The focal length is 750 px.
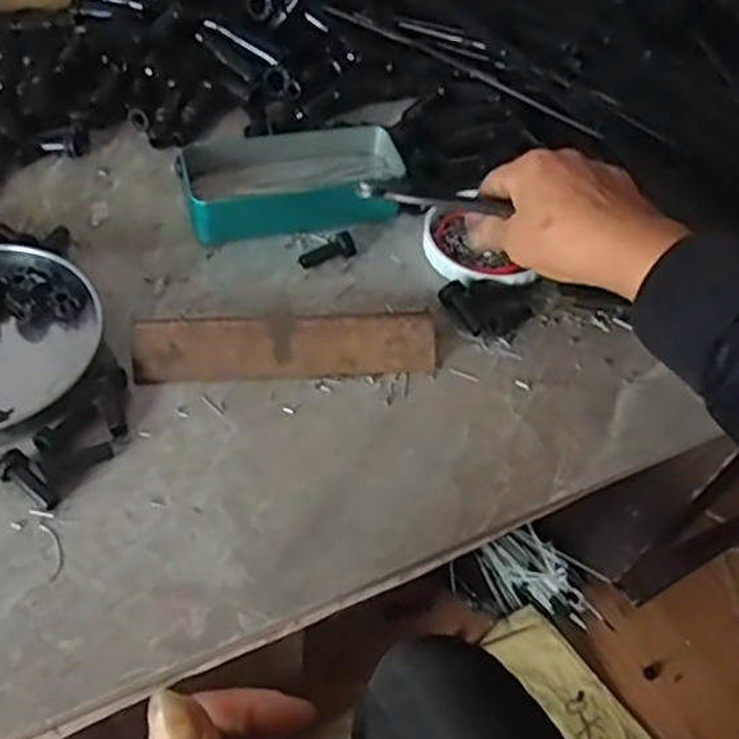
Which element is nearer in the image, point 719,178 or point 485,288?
point 485,288

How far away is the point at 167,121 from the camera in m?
0.595

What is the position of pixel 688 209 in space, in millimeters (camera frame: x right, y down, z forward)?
(233, -116, 578)

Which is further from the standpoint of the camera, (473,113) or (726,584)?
(726,584)

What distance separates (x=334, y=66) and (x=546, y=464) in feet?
1.301

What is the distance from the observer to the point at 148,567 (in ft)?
1.220

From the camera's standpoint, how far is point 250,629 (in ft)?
1.177

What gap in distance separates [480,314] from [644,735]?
2.914ft

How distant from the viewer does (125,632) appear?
1.145 ft

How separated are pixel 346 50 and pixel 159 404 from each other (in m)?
0.382

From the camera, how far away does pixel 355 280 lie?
0.518m

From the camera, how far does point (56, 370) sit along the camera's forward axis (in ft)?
1.461

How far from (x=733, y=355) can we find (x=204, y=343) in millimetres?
279

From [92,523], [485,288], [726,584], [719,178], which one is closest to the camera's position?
[92,523]

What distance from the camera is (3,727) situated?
320mm

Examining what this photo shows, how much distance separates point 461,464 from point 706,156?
0.319 m

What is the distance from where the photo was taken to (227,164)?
55.8 centimetres

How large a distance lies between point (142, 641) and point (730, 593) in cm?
118.0

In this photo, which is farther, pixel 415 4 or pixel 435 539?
pixel 415 4

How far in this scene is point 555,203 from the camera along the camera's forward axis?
439 millimetres

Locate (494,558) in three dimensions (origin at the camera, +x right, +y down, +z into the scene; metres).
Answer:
(0.196, 0.299, 1.191)

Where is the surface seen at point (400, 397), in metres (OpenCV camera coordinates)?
(0.018, 0.018, 0.454)

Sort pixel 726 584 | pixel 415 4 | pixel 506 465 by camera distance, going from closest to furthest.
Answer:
1. pixel 506 465
2. pixel 415 4
3. pixel 726 584
